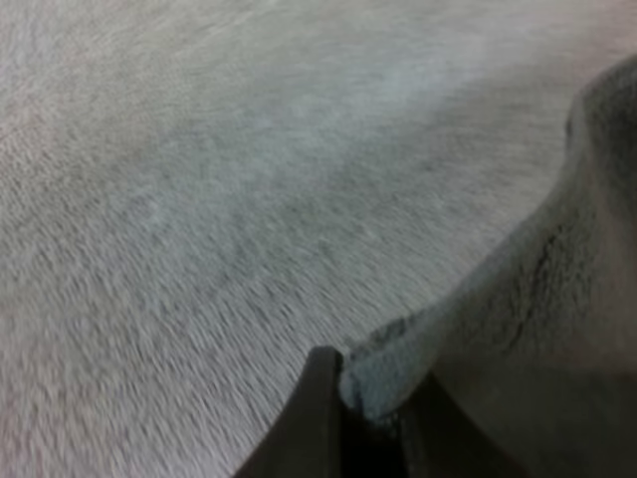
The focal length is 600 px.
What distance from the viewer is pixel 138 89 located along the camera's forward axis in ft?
0.811

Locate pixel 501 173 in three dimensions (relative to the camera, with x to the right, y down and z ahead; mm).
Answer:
(70, -31, 250)

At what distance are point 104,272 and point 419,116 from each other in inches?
5.53

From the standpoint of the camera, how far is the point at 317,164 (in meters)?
0.246

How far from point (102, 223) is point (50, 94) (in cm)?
5.8

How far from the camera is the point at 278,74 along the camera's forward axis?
0.254m

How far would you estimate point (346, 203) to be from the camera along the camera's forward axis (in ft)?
0.796

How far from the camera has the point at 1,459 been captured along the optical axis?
210 mm

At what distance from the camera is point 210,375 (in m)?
0.223

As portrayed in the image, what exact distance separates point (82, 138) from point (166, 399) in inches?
4.22

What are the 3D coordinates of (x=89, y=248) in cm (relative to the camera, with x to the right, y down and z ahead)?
(-9.1, 0.0, 23.1)

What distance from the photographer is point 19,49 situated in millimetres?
247

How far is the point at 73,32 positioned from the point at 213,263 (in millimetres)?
114

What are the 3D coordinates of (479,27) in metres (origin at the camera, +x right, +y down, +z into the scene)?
(0.065, -0.097, 0.267)

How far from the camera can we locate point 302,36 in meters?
0.259

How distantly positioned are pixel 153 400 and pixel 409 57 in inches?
6.80

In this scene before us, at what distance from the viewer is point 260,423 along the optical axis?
220mm

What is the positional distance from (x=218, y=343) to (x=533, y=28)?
0.626 ft
